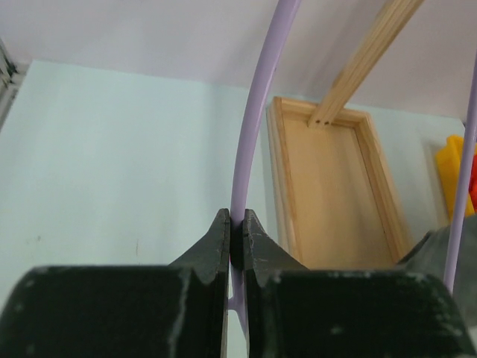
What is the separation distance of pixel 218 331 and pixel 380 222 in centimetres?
59.1

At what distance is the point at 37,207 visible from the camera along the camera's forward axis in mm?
442

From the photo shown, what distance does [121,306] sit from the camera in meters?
0.03

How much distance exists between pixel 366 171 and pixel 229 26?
16.37 inches

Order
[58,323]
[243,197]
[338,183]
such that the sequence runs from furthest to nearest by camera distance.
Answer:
[338,183], [243,197], [58,323]

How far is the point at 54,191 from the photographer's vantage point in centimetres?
46.0

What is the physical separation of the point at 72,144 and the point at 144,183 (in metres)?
0.15

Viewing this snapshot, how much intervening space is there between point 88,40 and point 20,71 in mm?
159

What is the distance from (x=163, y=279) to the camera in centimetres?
3.5

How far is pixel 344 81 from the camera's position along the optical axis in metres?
0.56

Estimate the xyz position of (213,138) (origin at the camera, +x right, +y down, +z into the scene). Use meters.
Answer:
(-0.056, -0.085, 0.591)

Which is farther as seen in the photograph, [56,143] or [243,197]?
[56,143]

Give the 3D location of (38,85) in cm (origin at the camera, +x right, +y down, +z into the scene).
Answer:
(-39.0, -18.4, 55.5)

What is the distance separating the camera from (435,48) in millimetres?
628

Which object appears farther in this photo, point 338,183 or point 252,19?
point 338,183

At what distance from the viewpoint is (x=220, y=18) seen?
53.9 centimetres

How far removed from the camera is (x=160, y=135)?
1.848ft
